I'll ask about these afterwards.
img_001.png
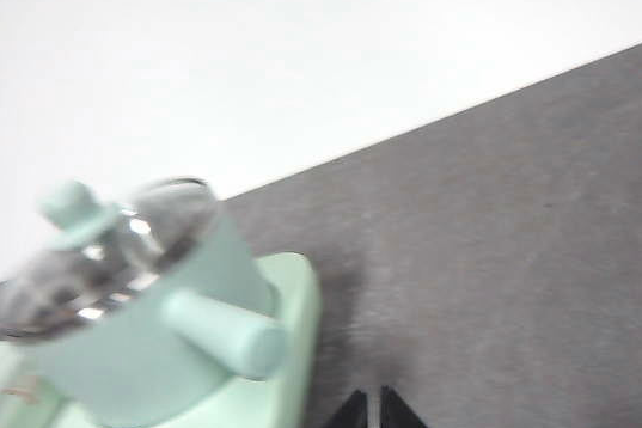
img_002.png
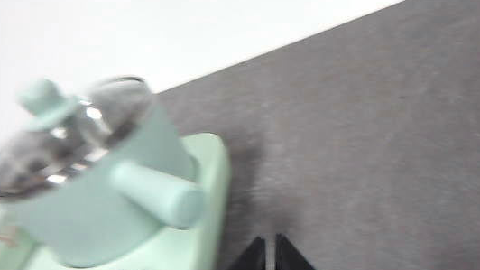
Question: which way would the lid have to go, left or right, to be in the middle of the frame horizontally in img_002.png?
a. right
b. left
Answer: a

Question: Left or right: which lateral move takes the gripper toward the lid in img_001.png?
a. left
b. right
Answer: a

